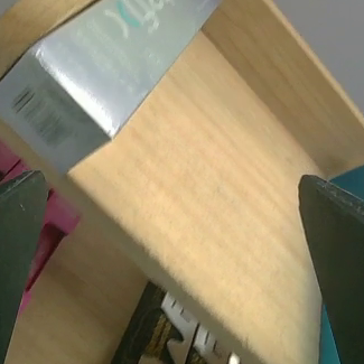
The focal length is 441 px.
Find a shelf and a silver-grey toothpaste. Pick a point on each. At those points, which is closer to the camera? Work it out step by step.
Shelf: at (206, 159), depth ≈ 25.9 cm
Silver-grey toothpaste: at (104, 47), depth ≈ 17.8 cm
Depths: 17.8 < 25.9
Answer: silver-grey toothpaste
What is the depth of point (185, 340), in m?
0.411
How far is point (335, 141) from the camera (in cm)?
35.1
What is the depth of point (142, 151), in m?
0.222
